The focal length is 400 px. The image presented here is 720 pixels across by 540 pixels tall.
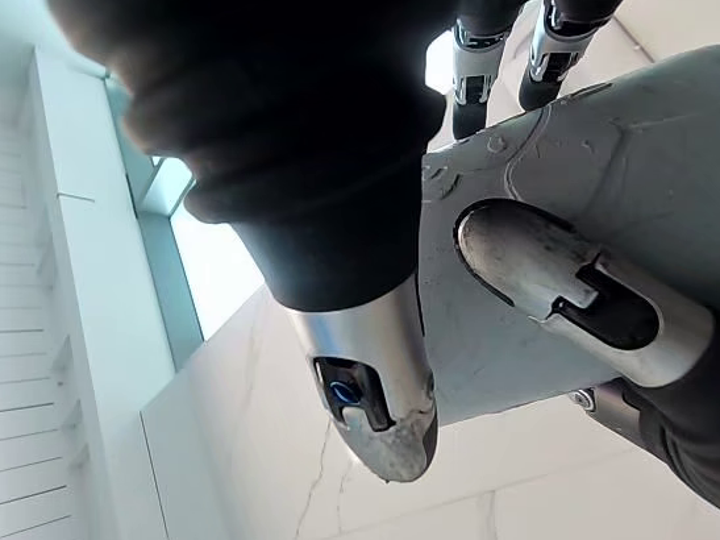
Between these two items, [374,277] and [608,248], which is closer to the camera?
[374,277]

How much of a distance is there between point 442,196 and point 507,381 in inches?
1.95

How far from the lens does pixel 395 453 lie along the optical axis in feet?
0.261

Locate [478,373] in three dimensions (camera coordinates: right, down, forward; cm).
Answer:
(3.0, 2.6, 9.9)

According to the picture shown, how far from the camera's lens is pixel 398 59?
0.055 meters

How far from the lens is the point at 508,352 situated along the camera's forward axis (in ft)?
0.318

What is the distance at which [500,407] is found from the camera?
101 mm

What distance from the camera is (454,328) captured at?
0.100 meters

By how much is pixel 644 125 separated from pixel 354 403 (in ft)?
0.289

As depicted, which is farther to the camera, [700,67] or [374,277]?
[700,67]

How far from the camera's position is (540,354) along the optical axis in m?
0.094

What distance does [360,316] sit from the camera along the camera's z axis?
0.206 ft

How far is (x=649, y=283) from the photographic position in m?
0.076

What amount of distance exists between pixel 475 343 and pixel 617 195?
0.159 ft

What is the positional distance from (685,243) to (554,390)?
0.142 ft

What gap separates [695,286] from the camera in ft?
0.284

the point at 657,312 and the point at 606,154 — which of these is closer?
the point at 657,312

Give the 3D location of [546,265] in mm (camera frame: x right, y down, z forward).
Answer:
(36, -1, 77)

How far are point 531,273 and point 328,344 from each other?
0.042 m

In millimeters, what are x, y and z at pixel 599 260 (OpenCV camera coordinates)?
(45, -2, 76)
